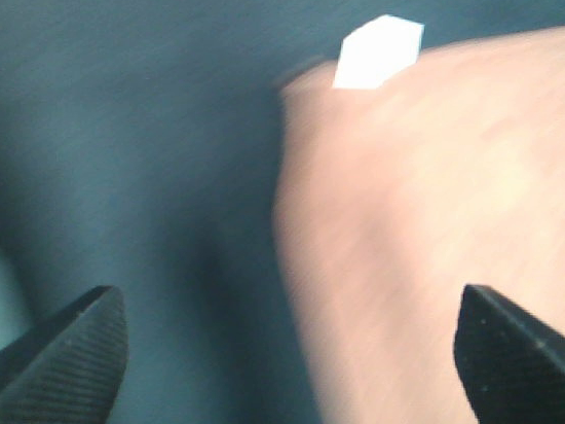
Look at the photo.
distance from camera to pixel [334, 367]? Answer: approx. 30.7 centimetres
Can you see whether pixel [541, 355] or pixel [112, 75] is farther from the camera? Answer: pixel [112, 75]
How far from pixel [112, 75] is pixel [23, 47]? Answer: approx. 5.1 centimetres
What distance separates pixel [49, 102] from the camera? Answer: approx. 29.3 centimetres
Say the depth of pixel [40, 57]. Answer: approx. 29.5 centimetres
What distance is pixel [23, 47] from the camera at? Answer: approx. 29.6 centimetres
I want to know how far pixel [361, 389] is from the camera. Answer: approx. 30.7 centimetres
